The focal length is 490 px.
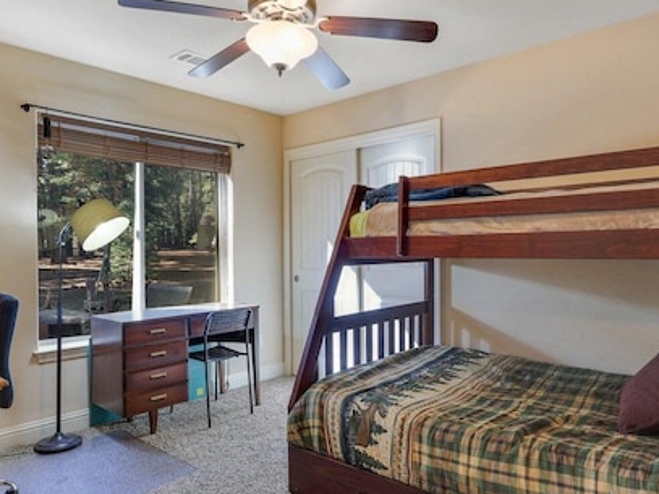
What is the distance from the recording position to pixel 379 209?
8.19 feet

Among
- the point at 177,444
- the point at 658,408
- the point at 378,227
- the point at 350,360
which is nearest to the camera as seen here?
the point at 658,408

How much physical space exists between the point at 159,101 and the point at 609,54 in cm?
304

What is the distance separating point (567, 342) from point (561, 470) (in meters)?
1.53

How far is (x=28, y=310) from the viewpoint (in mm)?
3067

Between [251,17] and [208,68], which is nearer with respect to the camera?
[251,17]

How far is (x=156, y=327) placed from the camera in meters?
3.09

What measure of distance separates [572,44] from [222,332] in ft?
9.62

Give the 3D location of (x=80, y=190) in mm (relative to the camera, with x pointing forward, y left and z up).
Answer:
(3372, 1745, 393)

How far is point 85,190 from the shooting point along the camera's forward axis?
3396 mm

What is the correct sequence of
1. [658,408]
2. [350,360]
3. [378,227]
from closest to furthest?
[658,408]
[378,227]
[350,360]

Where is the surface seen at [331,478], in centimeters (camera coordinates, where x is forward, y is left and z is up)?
(225, -1, -108)

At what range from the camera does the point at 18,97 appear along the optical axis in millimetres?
3026

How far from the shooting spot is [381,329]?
10.2ft

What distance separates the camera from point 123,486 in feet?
8.09

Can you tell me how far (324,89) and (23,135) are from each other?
2.15 meters

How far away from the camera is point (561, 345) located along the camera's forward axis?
306 centimetres

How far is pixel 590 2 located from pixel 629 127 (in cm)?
72

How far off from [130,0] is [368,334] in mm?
2123

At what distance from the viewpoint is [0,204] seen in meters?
2.95

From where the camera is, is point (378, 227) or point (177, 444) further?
point (177, 444)

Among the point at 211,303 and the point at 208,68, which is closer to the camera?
the point at 208,68

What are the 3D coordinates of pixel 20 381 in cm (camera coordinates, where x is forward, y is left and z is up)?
(301, 195, -85)
